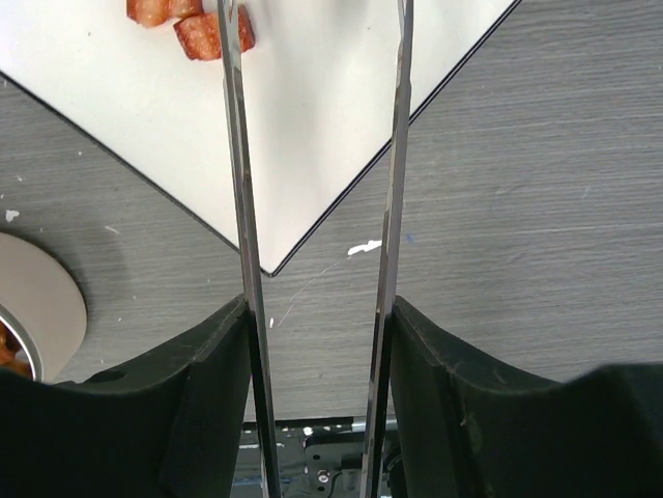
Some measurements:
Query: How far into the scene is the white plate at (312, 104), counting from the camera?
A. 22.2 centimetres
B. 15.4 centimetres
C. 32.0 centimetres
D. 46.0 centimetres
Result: A. 22.2 centimetres
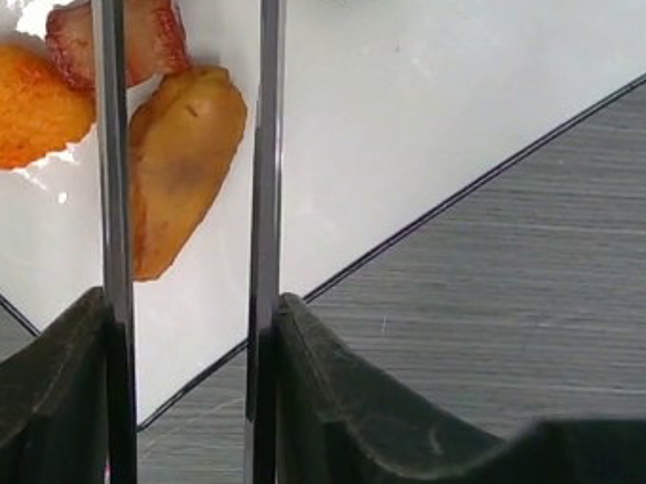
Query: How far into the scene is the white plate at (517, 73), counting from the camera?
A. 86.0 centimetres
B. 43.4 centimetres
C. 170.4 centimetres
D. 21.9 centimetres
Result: D. 21.9 centimetres
